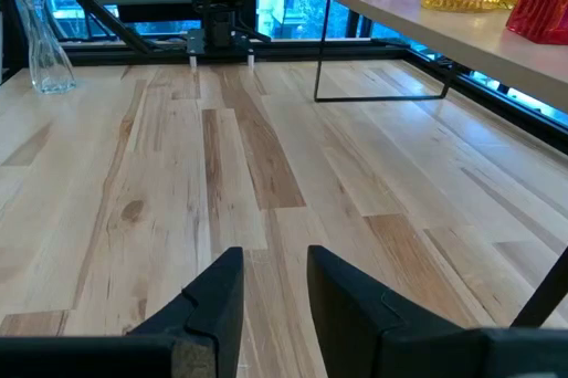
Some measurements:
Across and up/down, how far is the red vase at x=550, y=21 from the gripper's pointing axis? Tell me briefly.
It's 17.1 centimetres to the right and 8.0 centimetres up.
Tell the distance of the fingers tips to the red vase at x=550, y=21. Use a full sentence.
From the fingertips, the distance to the red vase at x=550, y=21 comes to 23.4 centimetres.
